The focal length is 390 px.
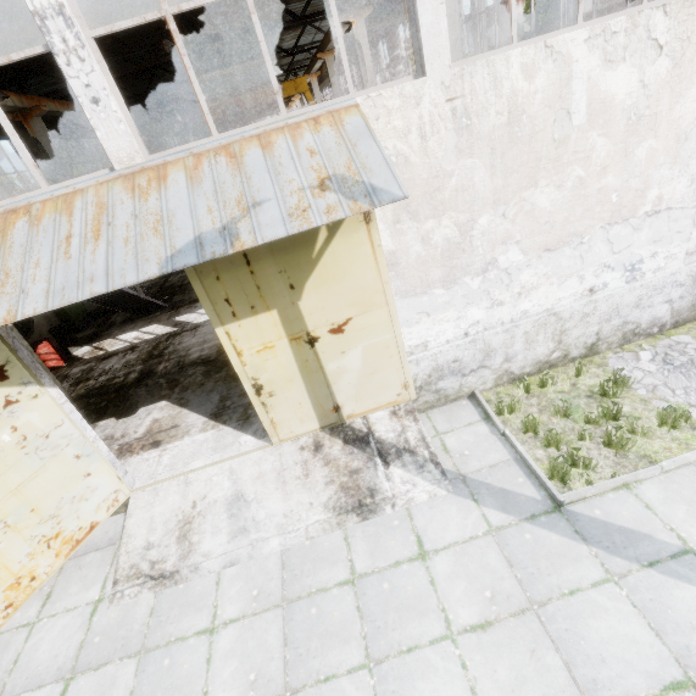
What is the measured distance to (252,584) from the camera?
562 cm

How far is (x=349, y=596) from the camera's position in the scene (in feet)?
16.8

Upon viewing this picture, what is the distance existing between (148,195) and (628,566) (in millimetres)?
7154

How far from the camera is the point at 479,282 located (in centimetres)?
653

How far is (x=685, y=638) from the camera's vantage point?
3.89 m

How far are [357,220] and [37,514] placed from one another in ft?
21.7

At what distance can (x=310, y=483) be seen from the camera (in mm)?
6673

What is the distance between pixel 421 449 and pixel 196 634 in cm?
417

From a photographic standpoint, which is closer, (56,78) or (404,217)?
(404,217)

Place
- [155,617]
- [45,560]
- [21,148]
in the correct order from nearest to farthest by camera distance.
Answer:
1. [21,148]
2. [155,617]
3. [45,560]

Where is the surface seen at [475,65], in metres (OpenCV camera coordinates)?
(1.66, -3.65, 5.05)

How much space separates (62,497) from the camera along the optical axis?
20.7 feet

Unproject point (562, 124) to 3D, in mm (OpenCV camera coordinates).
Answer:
(3075, -3191, 5572)

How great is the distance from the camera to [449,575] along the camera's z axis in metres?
5.00

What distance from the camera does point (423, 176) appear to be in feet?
18.3

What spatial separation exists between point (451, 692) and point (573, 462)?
11.2 ft

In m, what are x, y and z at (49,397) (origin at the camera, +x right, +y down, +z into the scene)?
(-4.65, 0.78, 6.14)

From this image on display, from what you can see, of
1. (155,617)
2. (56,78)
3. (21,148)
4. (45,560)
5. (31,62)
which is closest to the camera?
(21,148)

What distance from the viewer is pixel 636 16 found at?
5.09 meters

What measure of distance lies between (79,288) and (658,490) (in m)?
7.50

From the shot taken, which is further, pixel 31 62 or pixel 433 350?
pixel 31 62

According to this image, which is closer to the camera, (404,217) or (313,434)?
(404,217)

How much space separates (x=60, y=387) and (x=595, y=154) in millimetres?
13525
